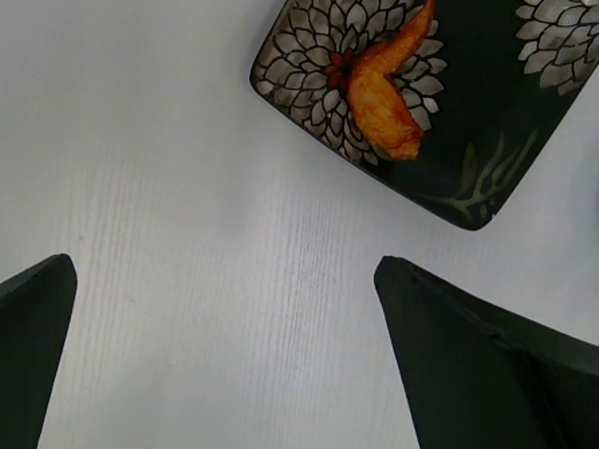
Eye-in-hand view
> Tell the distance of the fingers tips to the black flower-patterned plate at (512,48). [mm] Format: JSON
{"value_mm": 304}
